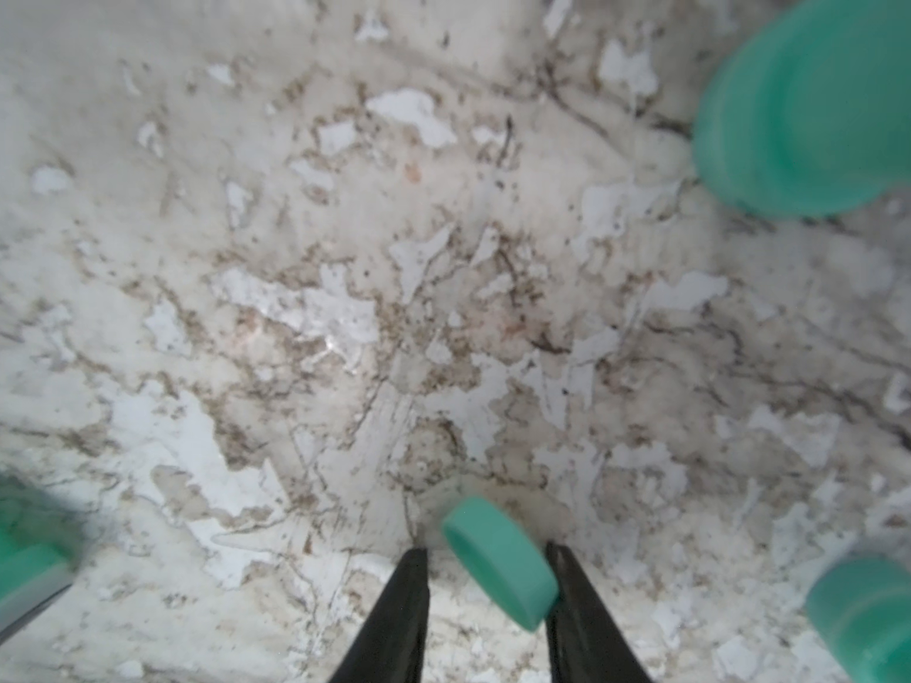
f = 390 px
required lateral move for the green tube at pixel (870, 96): right
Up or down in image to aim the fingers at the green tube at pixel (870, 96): up
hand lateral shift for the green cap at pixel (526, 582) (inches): 0.4 right
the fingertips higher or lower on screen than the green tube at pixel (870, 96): lower
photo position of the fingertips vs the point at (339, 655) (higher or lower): higher
